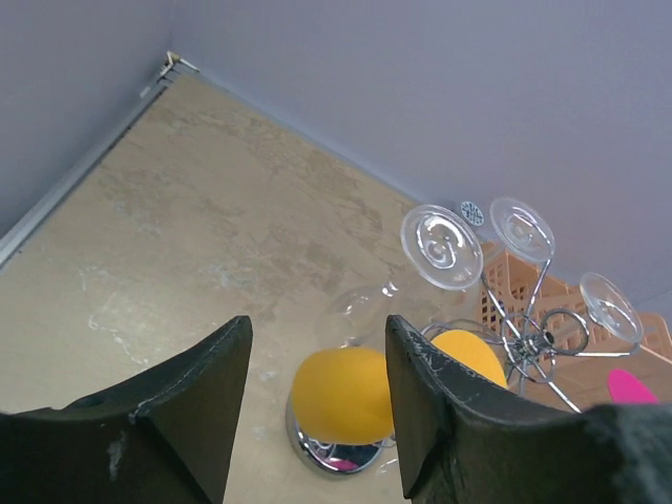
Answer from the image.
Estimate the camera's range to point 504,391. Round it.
8 centimeters

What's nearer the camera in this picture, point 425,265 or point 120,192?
point 425,265

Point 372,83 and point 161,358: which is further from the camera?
point 372,83

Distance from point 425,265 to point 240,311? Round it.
35 centimeters

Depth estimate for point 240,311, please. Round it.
56 centimeters

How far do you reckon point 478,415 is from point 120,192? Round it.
60 centimeters

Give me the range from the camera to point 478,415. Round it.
6 centimeters

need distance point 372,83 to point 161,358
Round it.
55 centimeters

